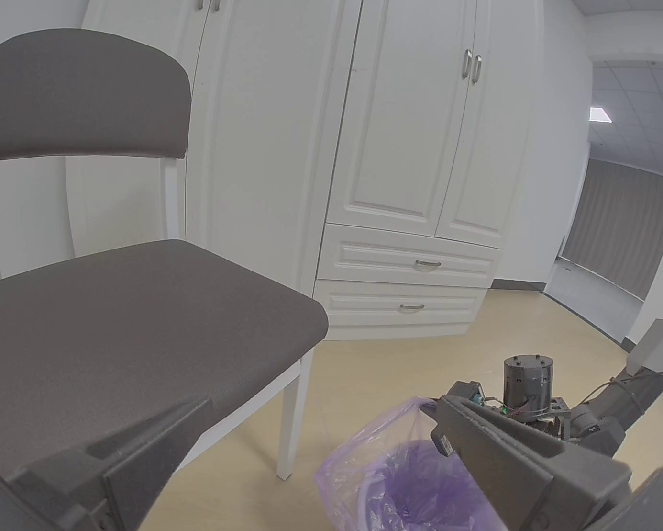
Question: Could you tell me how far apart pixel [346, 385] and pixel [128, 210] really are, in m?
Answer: Roughly 0.829 m.

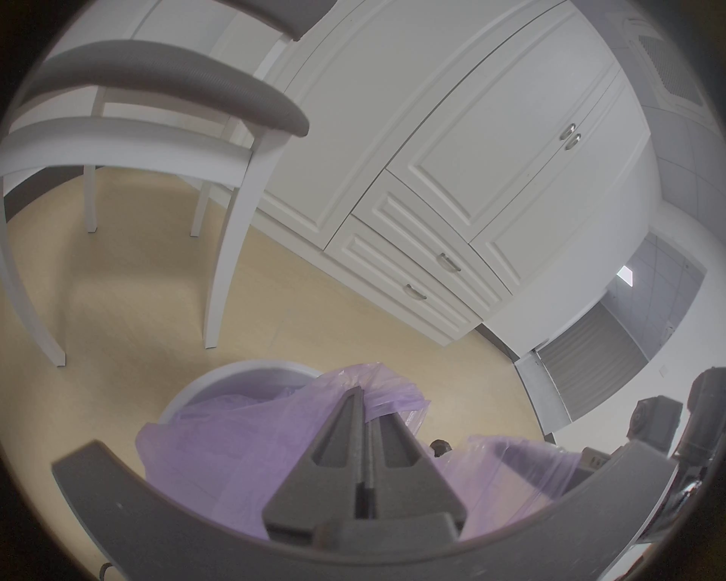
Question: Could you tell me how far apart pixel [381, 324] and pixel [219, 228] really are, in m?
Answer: Roughly 0.705 m.

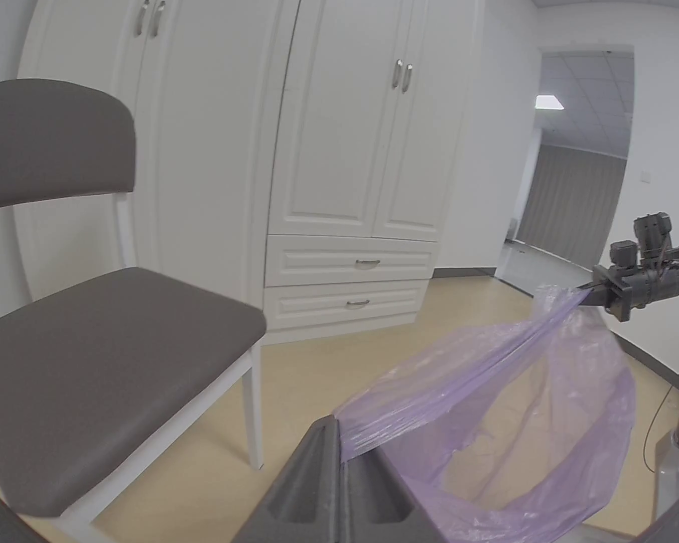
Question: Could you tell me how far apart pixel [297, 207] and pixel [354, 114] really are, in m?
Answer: Roughly 0.359 m.

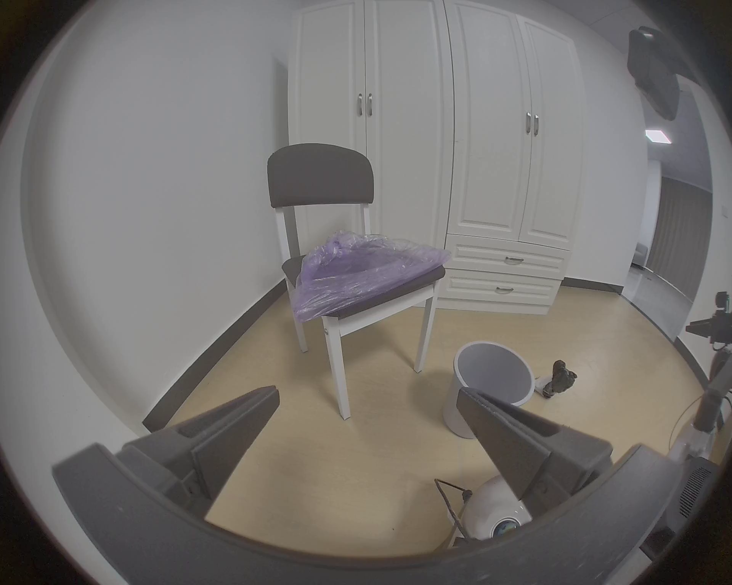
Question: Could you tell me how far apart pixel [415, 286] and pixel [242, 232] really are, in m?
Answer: Roughly 0.903 m.

